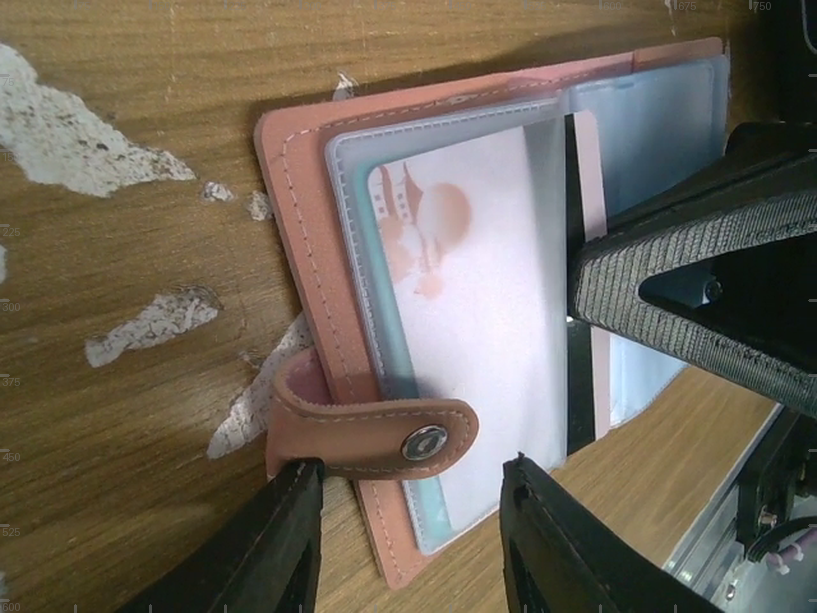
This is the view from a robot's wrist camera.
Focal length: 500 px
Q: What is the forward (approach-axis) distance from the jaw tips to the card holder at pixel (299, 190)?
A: 1.3 centimetres
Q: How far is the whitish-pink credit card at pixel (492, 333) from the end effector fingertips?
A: 3.7 centimetres
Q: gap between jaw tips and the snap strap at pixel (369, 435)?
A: 1.4 centimetres
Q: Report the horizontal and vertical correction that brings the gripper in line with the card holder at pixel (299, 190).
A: 1.9 centimetres left / 5.4 centimetres up
